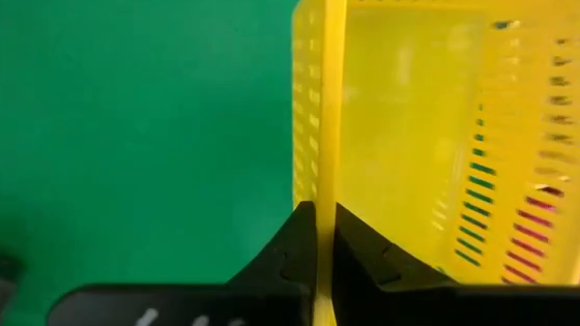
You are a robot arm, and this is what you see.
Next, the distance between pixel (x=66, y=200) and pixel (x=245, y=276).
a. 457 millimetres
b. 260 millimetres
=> b
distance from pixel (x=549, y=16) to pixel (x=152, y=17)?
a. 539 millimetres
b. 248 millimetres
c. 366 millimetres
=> b
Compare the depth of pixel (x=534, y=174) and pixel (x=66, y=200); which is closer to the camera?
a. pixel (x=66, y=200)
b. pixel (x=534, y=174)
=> b
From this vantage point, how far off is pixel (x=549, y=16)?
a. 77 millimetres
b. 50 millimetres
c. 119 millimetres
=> c
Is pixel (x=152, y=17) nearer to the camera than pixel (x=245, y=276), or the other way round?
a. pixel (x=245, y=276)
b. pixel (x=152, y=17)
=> a
